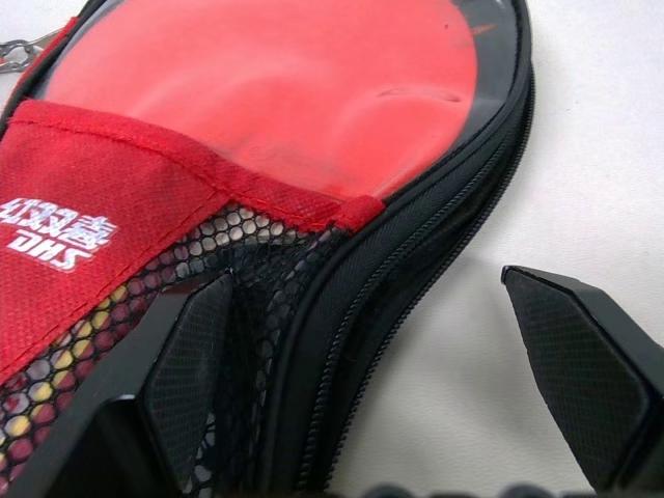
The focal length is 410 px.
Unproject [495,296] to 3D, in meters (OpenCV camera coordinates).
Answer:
(0.046, 0.013, 0.113)

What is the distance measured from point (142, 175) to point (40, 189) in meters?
0.026

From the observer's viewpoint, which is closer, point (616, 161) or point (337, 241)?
point (337, 241)

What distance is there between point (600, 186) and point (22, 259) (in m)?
0.164

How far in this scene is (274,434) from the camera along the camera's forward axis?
0.082m

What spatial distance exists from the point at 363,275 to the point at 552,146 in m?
0.090

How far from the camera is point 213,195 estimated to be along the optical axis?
0.341ft

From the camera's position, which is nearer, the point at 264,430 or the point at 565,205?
the point at 264,430

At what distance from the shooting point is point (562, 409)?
0.078 m

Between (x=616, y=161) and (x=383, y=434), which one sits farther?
(x=616, y=161)

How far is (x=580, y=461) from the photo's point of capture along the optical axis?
7.3cm

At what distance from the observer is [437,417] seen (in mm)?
101

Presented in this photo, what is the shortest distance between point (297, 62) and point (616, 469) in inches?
4.99

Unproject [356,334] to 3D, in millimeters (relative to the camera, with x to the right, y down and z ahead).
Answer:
(6, 19, 94)

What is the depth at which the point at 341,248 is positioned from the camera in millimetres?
97

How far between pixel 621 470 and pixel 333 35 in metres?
0.136

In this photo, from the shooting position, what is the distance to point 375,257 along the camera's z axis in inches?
3.82

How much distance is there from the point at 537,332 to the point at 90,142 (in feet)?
0.405

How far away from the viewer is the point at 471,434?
9.9 cm

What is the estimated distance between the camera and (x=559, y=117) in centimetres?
14.5

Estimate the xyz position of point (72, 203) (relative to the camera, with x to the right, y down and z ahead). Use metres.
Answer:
(-0.064, -0.012, 0.102)
